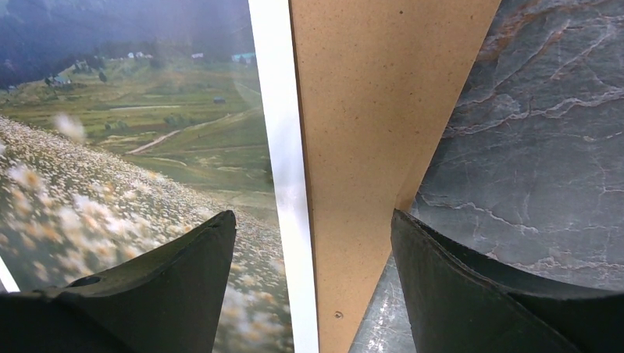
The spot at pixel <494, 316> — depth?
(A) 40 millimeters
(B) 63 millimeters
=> B
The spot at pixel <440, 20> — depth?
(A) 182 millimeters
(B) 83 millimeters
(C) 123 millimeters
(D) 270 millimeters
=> C
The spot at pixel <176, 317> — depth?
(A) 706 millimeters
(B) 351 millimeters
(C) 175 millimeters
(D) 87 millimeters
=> D
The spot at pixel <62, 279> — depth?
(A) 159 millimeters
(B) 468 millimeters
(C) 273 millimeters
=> C
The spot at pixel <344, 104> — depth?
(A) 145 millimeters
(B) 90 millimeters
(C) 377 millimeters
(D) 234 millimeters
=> A
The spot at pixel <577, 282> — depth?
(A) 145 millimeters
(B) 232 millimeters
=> A
